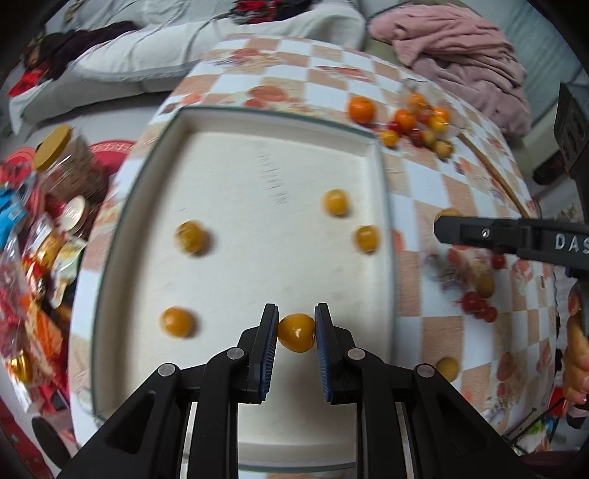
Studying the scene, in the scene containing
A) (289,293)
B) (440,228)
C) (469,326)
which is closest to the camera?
(440,228)

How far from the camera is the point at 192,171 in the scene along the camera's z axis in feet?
0.618

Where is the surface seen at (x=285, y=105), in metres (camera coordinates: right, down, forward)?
(-0.014, -0.185, 0.245)

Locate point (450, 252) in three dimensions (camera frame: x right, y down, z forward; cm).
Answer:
(17.2, 0.1, 21.2)

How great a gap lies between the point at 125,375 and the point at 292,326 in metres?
0.148

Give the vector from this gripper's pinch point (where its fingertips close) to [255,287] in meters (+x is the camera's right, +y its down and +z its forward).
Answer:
(-0.030, -0.008, 0.033)

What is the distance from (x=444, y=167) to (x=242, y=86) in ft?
1.009

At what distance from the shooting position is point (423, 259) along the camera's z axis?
0.202m

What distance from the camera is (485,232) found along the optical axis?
0.306ft

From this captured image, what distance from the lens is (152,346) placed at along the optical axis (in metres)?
0.135

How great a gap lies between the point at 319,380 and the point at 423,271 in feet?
0.462

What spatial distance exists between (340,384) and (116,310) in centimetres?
16.7

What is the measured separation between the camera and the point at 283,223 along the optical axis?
18.4cm

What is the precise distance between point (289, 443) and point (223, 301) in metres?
0.123

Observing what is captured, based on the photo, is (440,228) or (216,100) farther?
(216,100)

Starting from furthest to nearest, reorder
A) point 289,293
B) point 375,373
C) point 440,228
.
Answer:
point 289,293, point 440,228, point 375,373

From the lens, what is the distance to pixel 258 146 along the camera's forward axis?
0.209m

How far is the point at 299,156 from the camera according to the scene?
0.213 m

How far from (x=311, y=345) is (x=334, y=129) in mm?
195

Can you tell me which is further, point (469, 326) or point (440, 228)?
point (469, 326)

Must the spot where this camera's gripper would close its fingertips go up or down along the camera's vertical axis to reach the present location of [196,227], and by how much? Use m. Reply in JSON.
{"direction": "up", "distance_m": 0.052}

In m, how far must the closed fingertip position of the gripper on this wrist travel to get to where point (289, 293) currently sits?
0.036

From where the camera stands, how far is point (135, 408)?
4.4 cm

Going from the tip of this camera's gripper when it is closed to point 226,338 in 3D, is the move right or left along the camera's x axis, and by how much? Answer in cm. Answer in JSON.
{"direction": "left", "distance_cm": 5.0}

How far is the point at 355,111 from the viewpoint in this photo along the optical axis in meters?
0.235

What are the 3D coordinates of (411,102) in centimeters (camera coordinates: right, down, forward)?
(18.4, -23.8, 27.2)

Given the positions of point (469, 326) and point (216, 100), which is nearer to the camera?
point (469, 326)
